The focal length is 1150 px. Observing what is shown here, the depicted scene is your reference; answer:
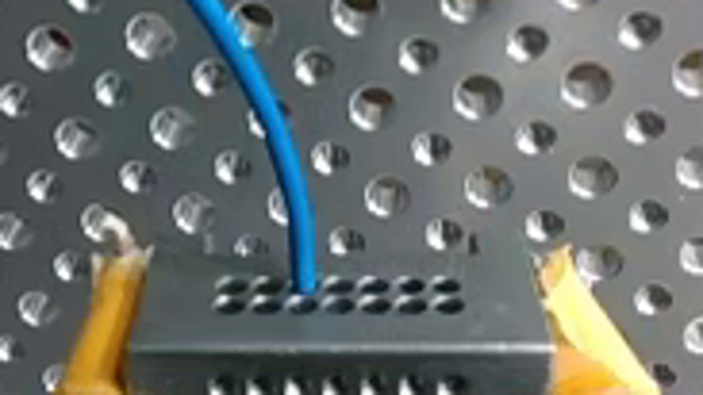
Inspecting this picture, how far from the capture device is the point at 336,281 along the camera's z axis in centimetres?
12.1

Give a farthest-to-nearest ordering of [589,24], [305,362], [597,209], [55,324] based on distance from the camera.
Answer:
1. [55,324]
2. [597,209]
3. [589,24]
4. [305,362]

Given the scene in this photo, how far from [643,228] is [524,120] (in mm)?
35

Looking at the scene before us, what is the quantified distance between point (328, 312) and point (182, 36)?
113 mm

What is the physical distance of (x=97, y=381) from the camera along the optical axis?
11.3 centimetres

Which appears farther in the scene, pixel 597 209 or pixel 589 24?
pixel 597 209

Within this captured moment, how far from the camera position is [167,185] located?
23.5cm

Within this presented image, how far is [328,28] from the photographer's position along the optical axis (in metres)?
0.214

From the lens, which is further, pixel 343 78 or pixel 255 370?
pixel 343 78

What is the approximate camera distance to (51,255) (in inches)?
9.67

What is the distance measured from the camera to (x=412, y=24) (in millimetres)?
212

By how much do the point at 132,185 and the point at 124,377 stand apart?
12.7 cm

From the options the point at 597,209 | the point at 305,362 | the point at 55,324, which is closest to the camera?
the point at 305,362

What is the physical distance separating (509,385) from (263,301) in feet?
0.085

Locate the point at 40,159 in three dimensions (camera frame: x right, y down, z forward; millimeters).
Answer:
(-63, -8, 234)

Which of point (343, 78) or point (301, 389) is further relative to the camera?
point (343, 78)

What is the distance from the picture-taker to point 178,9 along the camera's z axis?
0.214 metres

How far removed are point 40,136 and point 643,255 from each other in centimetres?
12.4

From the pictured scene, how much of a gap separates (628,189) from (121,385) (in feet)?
0.454

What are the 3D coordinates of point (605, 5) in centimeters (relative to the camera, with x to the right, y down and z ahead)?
(4.6, -3.5, 20.8)

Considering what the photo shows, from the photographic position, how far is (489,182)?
0.767ft

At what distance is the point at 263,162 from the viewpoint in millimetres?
230

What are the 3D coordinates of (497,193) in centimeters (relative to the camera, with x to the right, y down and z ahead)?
(2.9, -0.1, 23.4)
